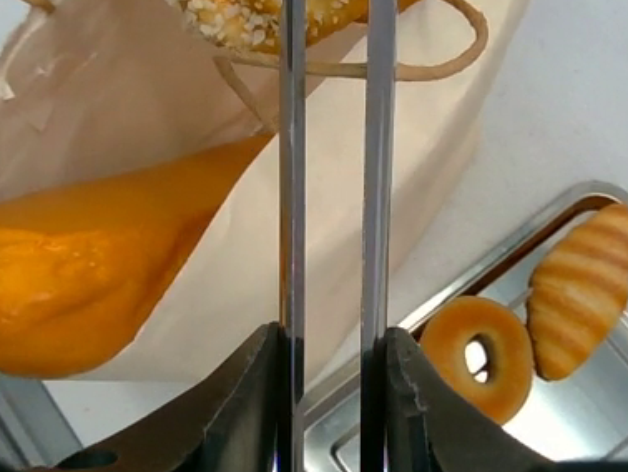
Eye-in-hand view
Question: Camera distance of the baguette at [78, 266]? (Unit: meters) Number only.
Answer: 0.215

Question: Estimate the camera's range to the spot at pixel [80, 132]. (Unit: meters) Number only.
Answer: 0.291

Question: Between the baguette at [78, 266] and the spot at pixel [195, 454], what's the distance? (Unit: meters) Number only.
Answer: 0.153

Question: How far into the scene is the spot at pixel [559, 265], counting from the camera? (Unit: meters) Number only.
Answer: 0.462

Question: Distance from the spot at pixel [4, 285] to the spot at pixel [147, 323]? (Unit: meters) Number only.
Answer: 0.045

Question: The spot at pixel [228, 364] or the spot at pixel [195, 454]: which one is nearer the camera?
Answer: spot at pixel [195, 454]

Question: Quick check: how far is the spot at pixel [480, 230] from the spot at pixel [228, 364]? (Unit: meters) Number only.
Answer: 0.424

